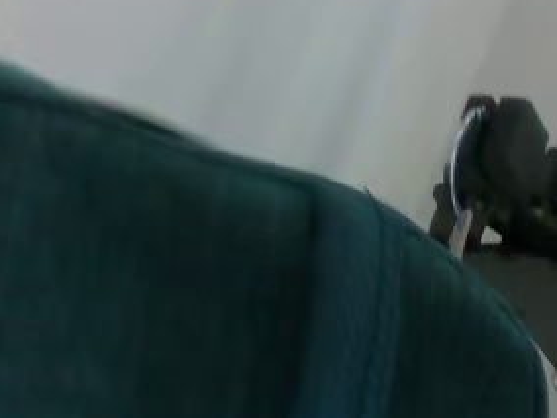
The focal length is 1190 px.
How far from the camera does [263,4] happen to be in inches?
37.73

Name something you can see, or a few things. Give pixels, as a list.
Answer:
- bag (38, 415)

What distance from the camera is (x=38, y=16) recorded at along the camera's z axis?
2.335ft

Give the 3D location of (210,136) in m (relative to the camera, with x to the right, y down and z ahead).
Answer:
(-0.055, -0.059, 0.967)

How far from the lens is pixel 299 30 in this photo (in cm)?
103.3

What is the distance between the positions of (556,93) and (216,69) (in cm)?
73.7

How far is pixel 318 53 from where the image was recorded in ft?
3.583

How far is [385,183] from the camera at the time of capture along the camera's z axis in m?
1.419

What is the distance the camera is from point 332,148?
121.8 centimetres

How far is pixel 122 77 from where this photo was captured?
0.818 metres

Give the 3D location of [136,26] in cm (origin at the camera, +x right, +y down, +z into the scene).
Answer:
(-9.6, -12.3, 81.0)

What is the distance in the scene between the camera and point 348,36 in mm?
1136
